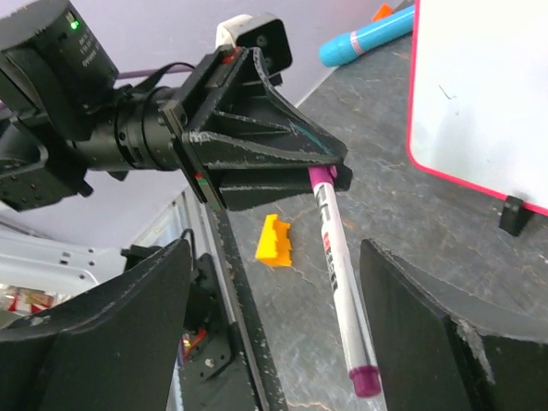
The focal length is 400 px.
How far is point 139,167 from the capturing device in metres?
0.288

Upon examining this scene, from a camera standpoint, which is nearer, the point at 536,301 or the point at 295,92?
the point at 536,301

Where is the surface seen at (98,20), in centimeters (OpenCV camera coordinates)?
(-26.4, -27.8, 59.6)

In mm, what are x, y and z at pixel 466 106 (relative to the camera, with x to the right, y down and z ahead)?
(176, -91, 360)

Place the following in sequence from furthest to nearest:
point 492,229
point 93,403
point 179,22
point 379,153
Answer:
point 179,22 → point 379,153 → point 492,229 → point 93,403

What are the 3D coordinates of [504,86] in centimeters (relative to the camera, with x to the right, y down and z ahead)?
(19.0, -9.8, 32.3)

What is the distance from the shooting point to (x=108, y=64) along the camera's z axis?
0.842 ft

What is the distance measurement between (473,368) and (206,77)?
0.229m

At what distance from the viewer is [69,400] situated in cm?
6.4

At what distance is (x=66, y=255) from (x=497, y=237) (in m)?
0.464

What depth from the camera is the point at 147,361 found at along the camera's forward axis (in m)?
0.098

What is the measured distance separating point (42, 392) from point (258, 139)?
0.181m

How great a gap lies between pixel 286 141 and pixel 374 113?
1.223 ft

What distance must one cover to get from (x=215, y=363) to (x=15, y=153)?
1.143 ft

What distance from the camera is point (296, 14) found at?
2.189 feet

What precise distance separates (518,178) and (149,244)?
670mm

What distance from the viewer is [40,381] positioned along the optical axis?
0.183ft

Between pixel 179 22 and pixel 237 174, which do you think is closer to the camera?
pixel 237 174

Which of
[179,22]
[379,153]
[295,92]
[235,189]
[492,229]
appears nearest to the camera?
[235,189]

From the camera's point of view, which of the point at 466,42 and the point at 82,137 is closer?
the point at 82,137

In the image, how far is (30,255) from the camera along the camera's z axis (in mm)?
451

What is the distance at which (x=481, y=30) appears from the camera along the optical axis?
327 millimetres

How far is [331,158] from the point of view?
7.88 inches
